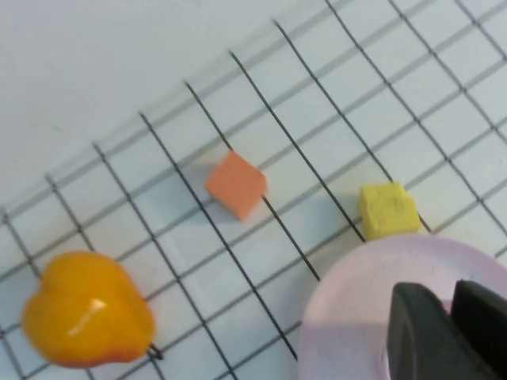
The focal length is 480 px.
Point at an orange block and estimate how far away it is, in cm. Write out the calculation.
Position in the image: (236, 184)
Endpoints: (216, 168), (257, 201)
Span in pixels = √((257 - 216)² + (201 - 168)²) = 53 px
Real span ≈ 4.5 cm
Distance = focal length × real span / span in pixels = 480 × 4.5 / 53 = 40.8 cm
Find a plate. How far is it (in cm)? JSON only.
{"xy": [344, 326], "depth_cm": 38.6}
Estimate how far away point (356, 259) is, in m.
0.39
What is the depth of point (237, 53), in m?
0.46
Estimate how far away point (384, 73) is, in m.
0.46
